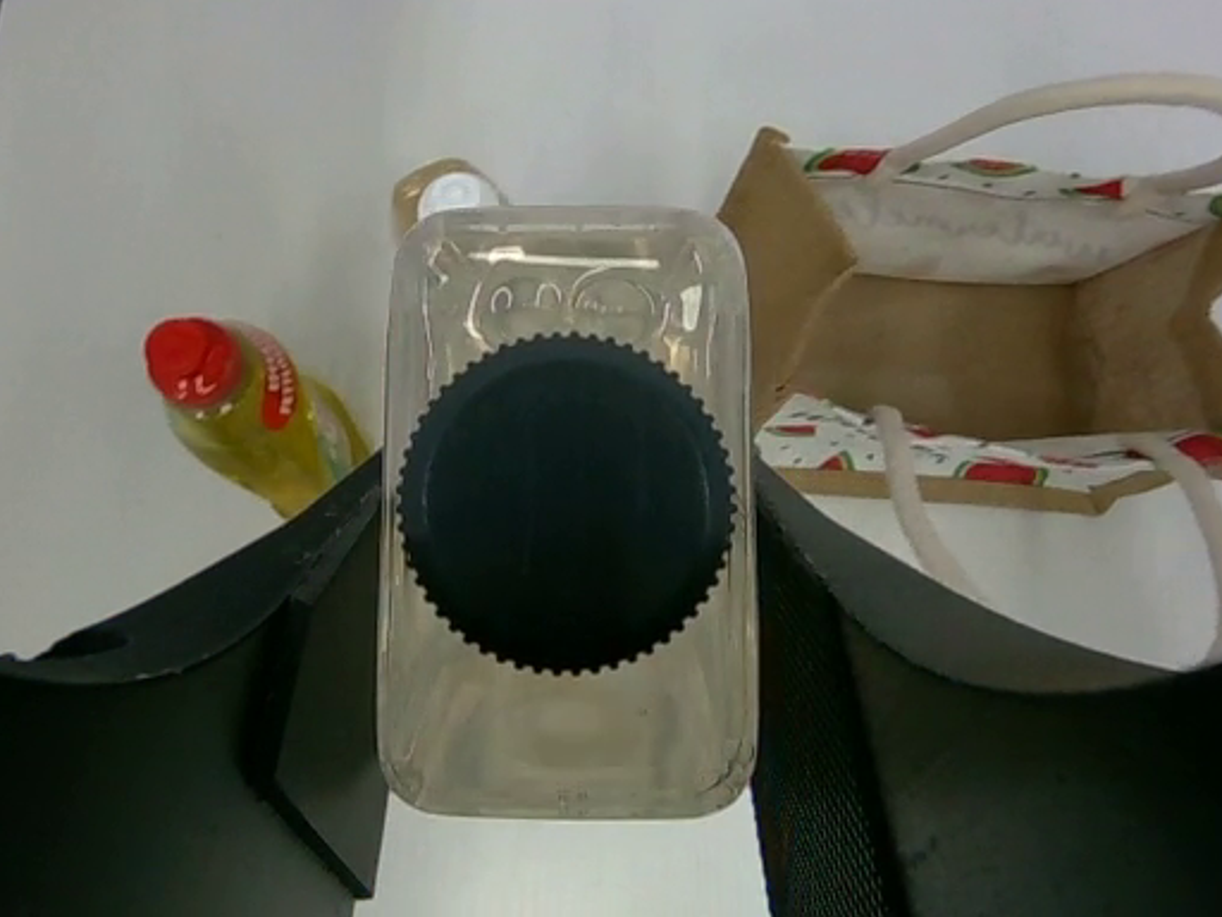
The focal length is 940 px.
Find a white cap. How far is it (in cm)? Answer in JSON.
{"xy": [459, 189], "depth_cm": 33.7}
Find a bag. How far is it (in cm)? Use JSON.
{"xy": [984, 333], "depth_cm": 51.8}
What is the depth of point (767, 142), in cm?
38.2
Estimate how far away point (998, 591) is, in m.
0.485
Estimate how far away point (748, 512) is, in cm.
11.7
